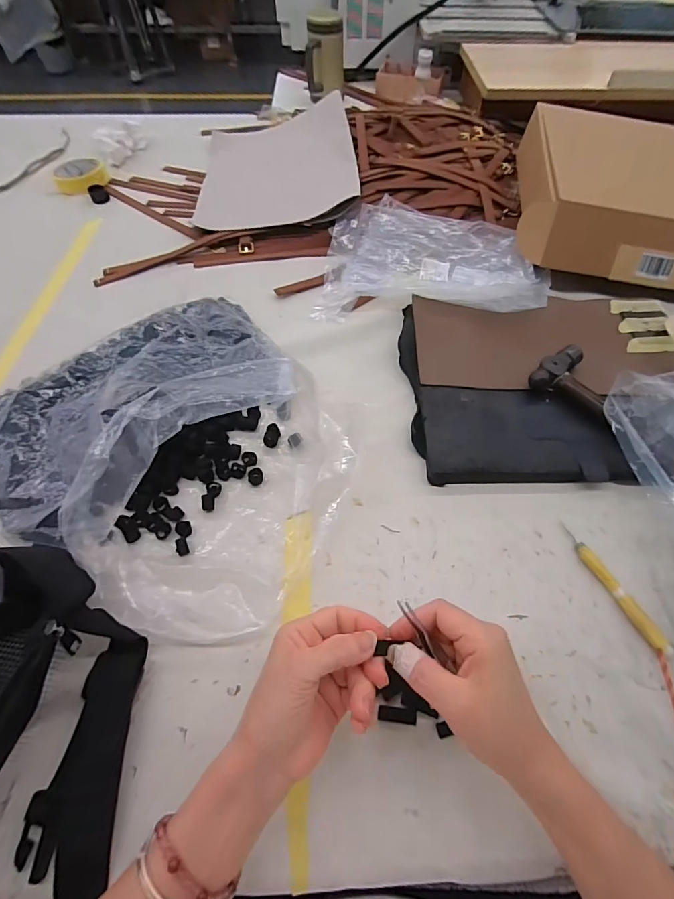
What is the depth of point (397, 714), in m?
0.316
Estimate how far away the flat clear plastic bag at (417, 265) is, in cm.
59.1
